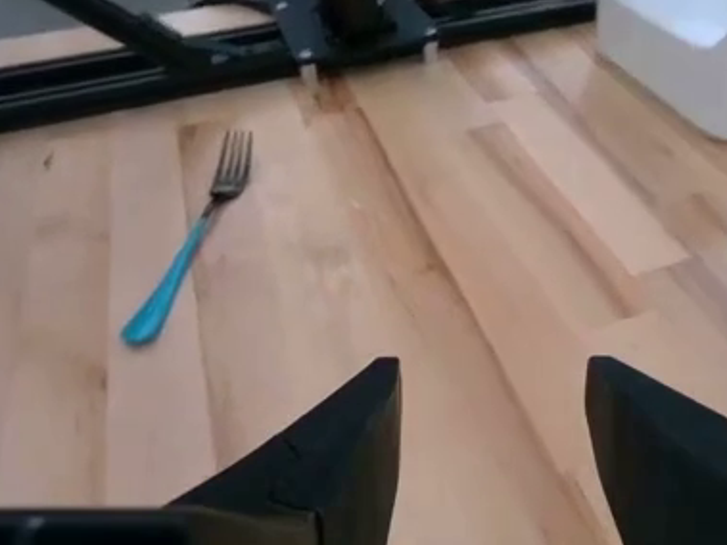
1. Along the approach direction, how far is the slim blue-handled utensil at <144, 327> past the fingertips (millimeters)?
Looks like 198 millimeters.
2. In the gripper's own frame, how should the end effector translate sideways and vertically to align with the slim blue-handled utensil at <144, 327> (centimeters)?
Move 16.7 centimeters left and 8.5 centimeters down.
